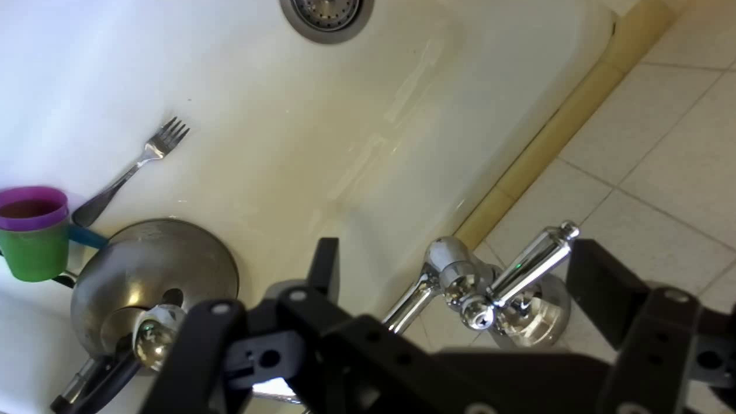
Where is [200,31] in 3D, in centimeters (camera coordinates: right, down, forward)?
(-19.5, -20.4, 50.2)

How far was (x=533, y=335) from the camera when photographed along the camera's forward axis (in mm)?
319

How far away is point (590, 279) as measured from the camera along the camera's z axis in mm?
143

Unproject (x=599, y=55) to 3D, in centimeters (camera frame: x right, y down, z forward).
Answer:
(22.1, -14.5, 40.9)

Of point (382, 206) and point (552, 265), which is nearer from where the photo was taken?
point (552, 265)

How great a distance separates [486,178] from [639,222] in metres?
0.17

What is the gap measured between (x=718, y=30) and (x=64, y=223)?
0.70 metres

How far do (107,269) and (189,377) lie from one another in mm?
516

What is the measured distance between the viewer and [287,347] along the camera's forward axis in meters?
0.12

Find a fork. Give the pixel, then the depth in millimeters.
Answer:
(162, 139), 539 millimeters

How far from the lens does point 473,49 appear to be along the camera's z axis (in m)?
0.53

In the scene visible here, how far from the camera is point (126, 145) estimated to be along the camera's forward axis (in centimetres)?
54.2

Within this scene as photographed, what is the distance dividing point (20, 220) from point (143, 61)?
0.23m

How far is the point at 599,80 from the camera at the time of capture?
1.338 ft

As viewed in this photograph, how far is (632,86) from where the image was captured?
381 mm

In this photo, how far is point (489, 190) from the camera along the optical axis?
1.486ft

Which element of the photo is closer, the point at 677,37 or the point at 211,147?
the point at 677,37

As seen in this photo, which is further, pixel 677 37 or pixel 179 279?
pixel 179 279
